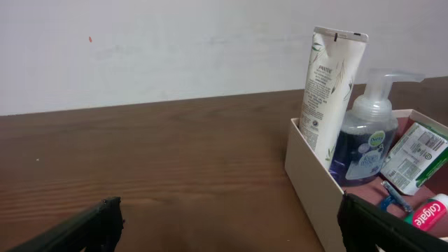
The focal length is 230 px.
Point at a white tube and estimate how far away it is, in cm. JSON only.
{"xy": [338, 47], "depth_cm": 23.4}
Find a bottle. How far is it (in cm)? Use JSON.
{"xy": [369, 127], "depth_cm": 27.6}
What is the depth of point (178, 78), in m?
0.585
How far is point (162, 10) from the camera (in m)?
0.499
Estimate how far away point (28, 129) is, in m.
0.504
